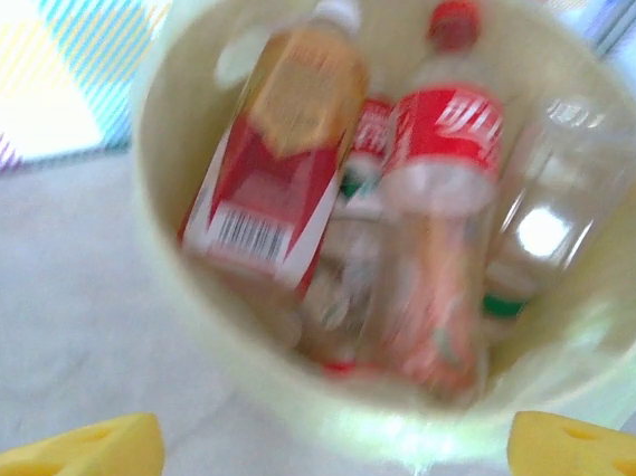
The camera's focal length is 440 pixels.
(1) Answer right or left: which side of the round pale-yellow bin at x=609, y=304 is the gripper on in the image?
Solution: left
(2) left or right: the red label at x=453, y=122 position relative to gripper in the image?
Solution: right
(3) Down or up: in the picture, where is the round pale-yellow bin at x=609, y=304 compared with the red label?
Solution: down
